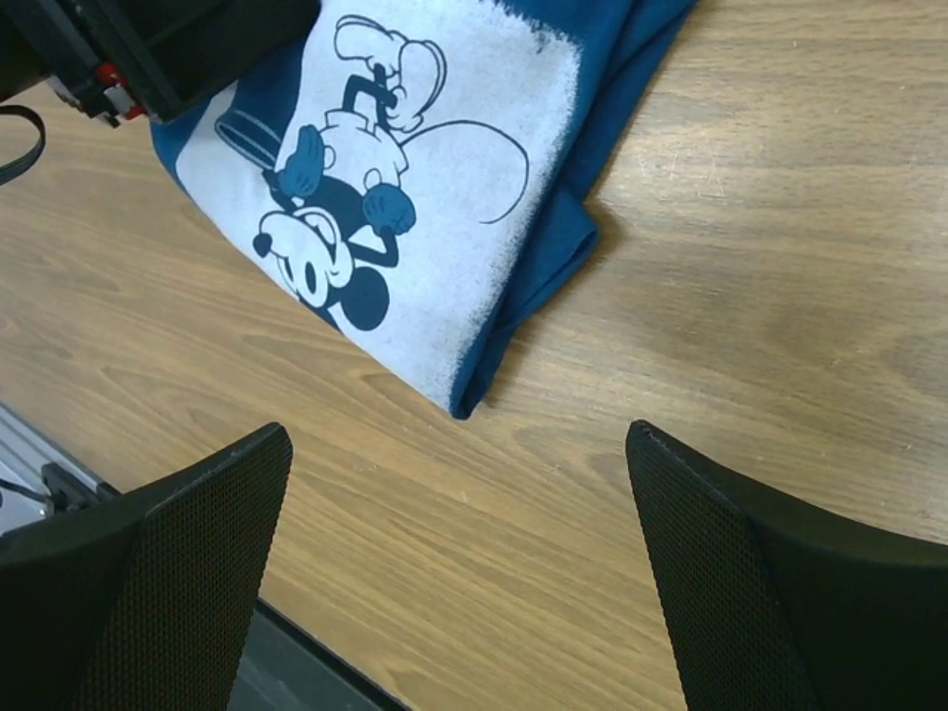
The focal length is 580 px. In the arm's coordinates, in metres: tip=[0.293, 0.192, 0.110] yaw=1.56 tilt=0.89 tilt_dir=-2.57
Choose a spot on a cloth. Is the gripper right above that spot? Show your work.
Cloth: at (403, 166)
Going straight down, the gripper lands at: (599, 374)
Error right in the image ≈ -0.068 m
Error up in the image ≈ 0.081 m
Image right, in the arm's axes = (cos(yaw), sin(yaw)) = (cos(1.56), sin(1.56)) = (0.011, 1.000)
Image up, in the arm's axes = (-sin(yaw), cos(yaw)) = (-1.000, 0.011)
Move = error right × image right + error up × image up = -0.068 × (0.011, 1.000) + 0.081 × (-1.000, 0.011) = (-0.082, -0.067) m
Goal = tip + move = (0.293, 0.192) + (-0.082, -0.067) = (0.211, 0.125) m
Distance to move = √((-0.082)² + (-0.067)²) = 0.106 m
Lined up (within 0.02 m)? 0.106 ≥ 0.02, so no
